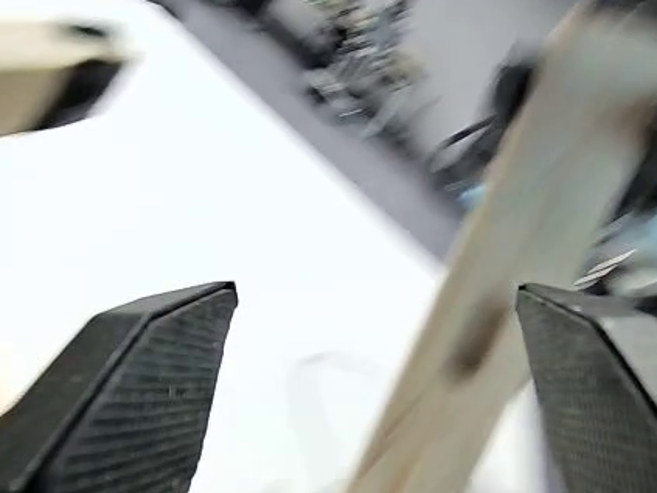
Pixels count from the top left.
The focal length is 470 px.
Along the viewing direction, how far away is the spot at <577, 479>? 7.0 centimetres
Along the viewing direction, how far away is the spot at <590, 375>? 6.6 centimetres
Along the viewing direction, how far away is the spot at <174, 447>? 7.6 centimetres
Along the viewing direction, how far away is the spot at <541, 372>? 8.6 centimetres
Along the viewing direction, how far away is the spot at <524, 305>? 9.4 centimetres
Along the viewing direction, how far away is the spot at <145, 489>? 6.7 centimetres
